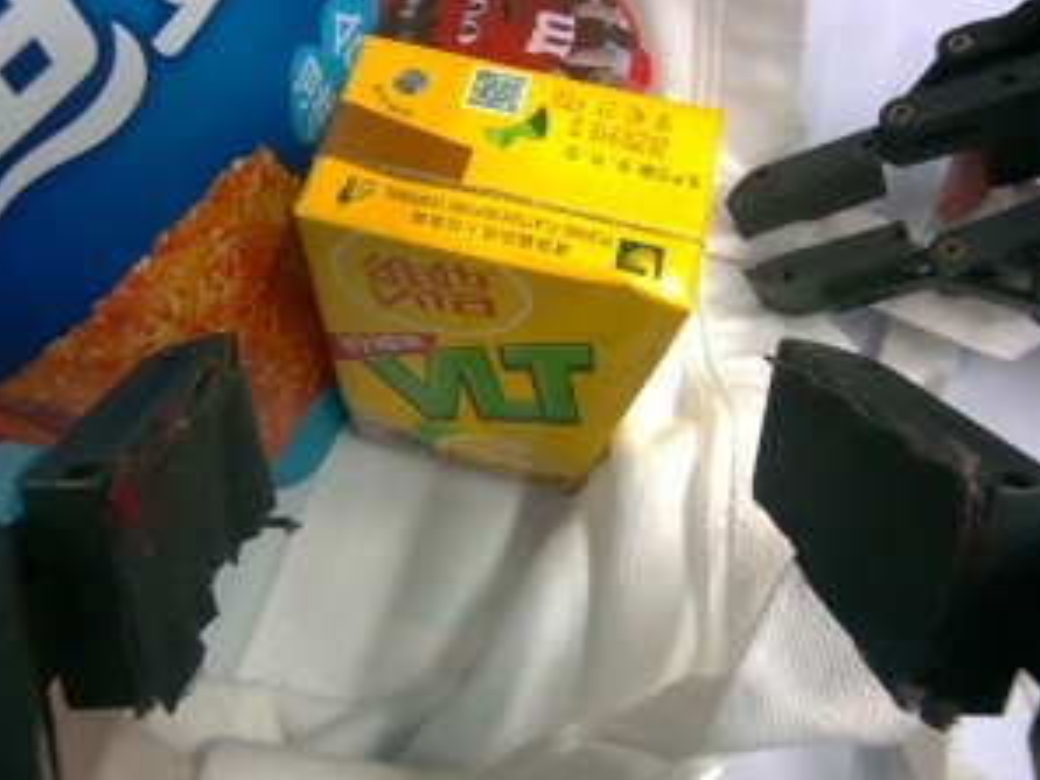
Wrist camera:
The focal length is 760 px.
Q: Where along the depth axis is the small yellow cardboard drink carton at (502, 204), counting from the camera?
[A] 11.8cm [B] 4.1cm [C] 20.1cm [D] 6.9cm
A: A
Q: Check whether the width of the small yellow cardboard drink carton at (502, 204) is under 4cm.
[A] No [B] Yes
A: A
